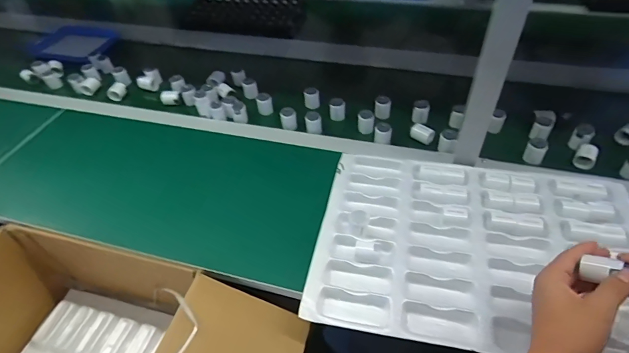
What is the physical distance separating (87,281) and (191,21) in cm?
82.6

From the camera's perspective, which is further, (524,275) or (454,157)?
(454,157)

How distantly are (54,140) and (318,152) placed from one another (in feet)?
1.980

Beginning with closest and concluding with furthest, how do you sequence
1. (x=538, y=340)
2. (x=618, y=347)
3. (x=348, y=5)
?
(x=538, y=340), (x=618, y=347), (x=348, y=5)

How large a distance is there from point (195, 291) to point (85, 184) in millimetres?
545

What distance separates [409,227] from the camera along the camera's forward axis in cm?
59.0

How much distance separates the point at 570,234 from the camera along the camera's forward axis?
0.548 metres

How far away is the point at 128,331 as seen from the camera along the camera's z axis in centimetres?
67.9

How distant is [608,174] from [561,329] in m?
0.419

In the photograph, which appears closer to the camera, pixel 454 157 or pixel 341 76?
pixel 454 157

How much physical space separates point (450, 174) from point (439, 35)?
33.85 inches

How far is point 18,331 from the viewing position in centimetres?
81.5

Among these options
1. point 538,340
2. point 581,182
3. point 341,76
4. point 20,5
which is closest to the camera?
point 538,340

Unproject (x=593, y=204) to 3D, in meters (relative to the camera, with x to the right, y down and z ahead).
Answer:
(0.417, 0.043, 0.579)

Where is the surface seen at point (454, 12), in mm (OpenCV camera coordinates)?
(443, -520, 1225)

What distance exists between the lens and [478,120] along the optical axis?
73.5 cm

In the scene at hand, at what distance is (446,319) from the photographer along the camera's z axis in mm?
491

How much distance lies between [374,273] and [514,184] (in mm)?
276

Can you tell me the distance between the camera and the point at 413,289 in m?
0.521

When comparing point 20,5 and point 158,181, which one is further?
point 20,5

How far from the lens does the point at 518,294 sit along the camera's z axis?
50.2 centimetres

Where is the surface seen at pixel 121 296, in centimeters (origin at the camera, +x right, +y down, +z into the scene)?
(-36.4, 22.7, 73.1)

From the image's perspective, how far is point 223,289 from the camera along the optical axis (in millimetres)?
545
